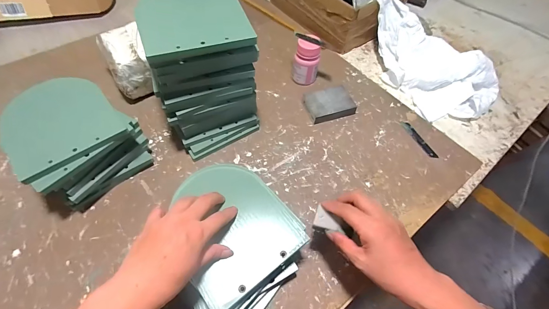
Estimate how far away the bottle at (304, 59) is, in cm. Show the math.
Edges: (309, 42), (301, 85)
True span ≈ 9.9 cm
Span in pixels = √((309 - 301)² + (85 - 42)²) = 44 px
Focal length ≈ 260 px
Distance = focal length × true span / span in pixels = 260 × 9.9 / 44 = 58.5 cm
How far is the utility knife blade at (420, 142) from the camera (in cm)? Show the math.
Edges: (403, 122), (435, 158)
True span ≈ 10.0 cm
Span in pixels = √((435 - 403)² + (158 - 122)²) = 48 px
Distance = focal length × true span / span in pixels = 260 × 10.0 / 48 = 54.2 cm
